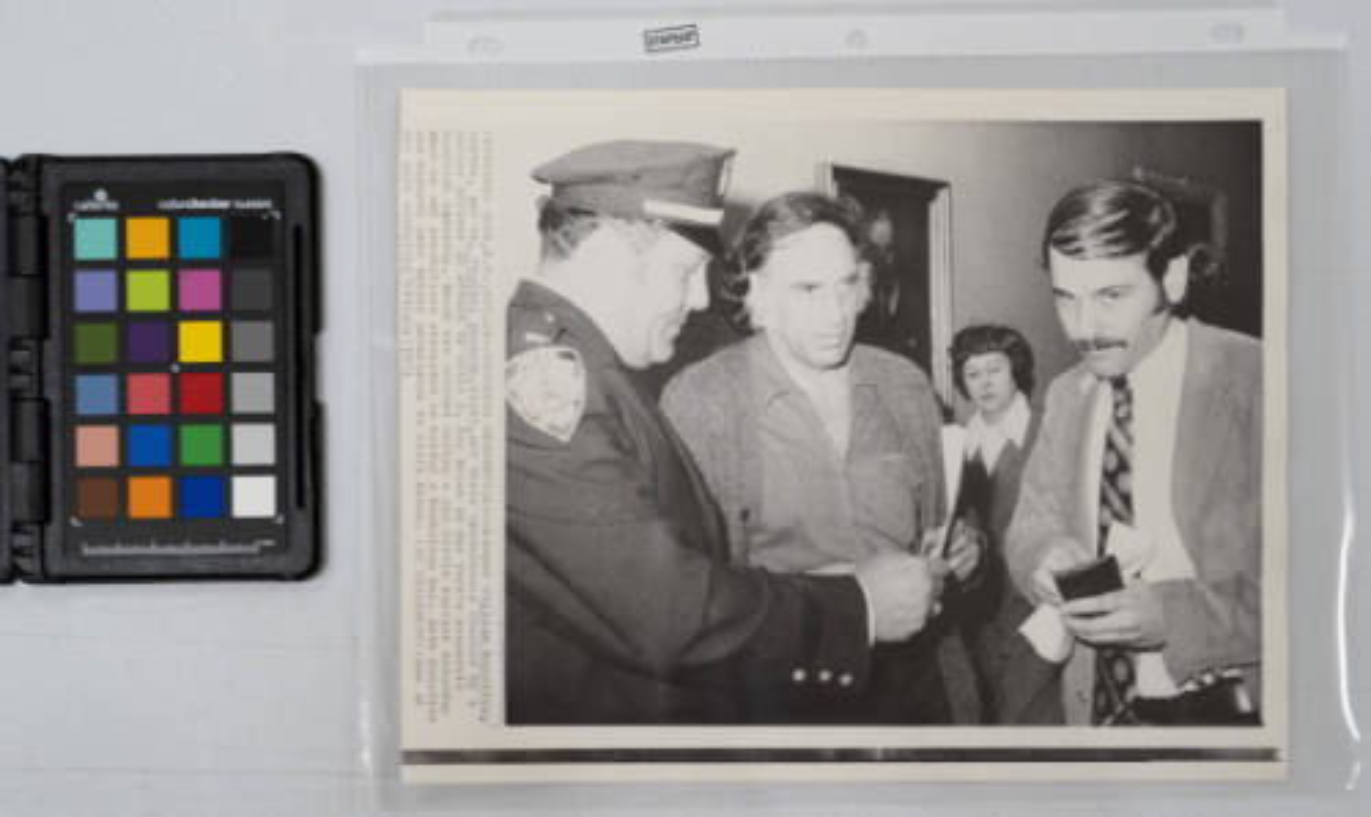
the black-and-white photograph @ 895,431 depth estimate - 461 mm
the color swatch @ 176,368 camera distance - 460 mm
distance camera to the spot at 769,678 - 461 mm
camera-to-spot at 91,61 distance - 468 mm
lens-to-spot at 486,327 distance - 462 mm
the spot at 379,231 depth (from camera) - 465 mm
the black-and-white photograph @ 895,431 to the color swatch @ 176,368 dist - 206 mm
